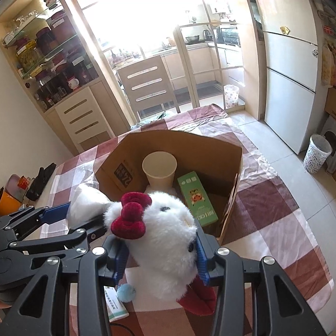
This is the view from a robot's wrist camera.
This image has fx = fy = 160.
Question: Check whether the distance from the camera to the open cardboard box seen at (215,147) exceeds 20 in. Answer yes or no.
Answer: No

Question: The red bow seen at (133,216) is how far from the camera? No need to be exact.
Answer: 8 cm

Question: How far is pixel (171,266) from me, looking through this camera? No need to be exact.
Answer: 7 cm

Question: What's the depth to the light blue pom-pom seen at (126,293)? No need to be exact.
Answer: 23 cm

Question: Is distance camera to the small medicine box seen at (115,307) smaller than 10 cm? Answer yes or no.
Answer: No

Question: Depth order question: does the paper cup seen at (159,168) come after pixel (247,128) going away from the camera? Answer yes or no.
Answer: No

